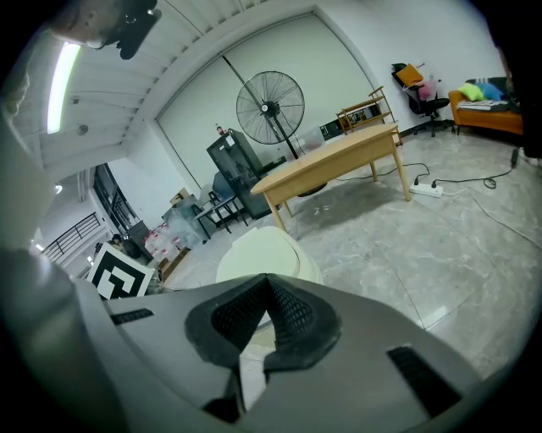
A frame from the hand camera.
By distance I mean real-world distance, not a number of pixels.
<question>How far are the point at column 152, row 226 and the point at column 170, row 140 from each other? Tell me briefly.</question>
<answer>Straight line: 2.42m.</answer>
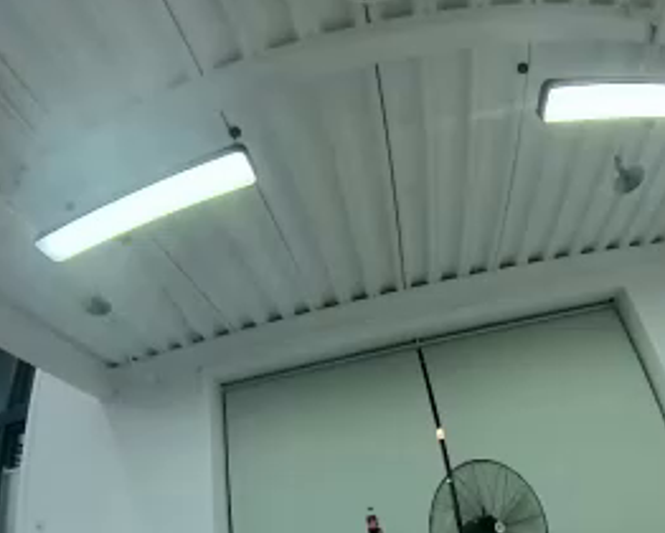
<question>How far are the point at column 663, row 331 and the point at column 399, row 217 from each other? Tell me briefly.</question>
<answer>Straight line: 2.22m.</answer>
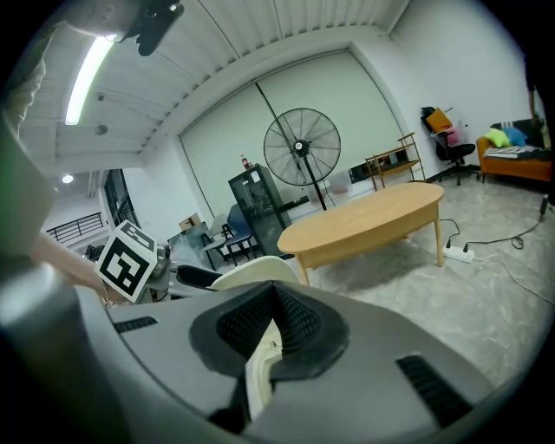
<question>How far are the point at column 344, row 166 and the point at column 214, row 184 from each other? Tell me briefly.</question>
<answer>Straight line: 2.13m.</answer>
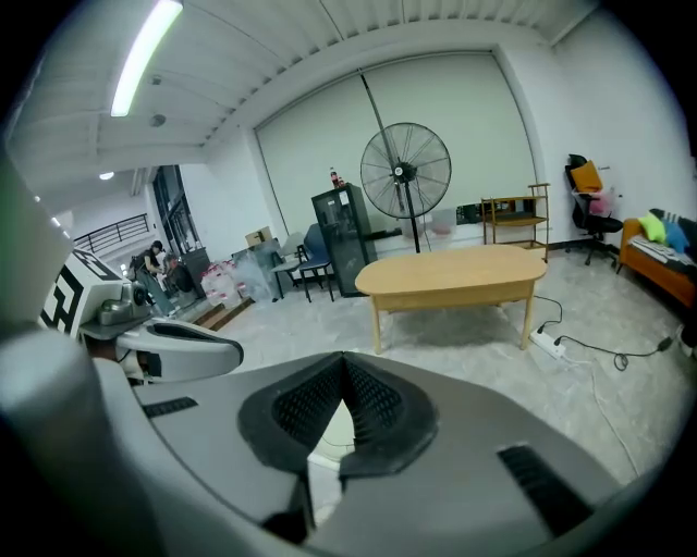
<question>How far are the point at column 349, row 222 and the point at column 222, row 262 from each other? Tell me briefly.</question>
<answer>Straight line: 2.44m.</answer>
